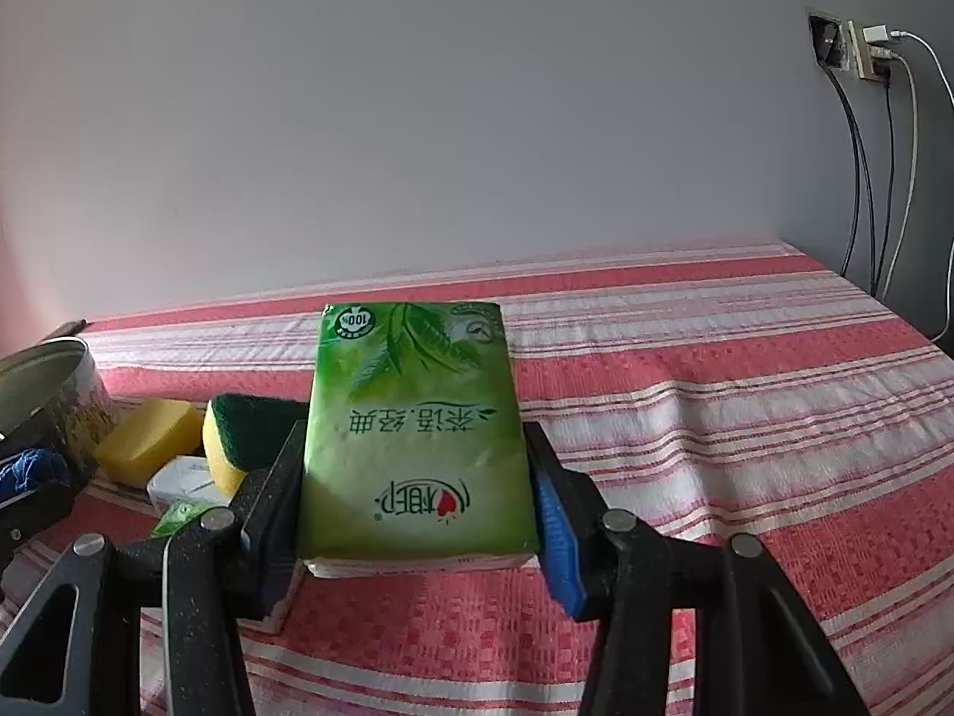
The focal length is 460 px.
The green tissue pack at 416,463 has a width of five centimetres.
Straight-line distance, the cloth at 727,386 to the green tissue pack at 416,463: twenty-three centimetres.
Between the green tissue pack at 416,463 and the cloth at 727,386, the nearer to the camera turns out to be the green tissue pack.
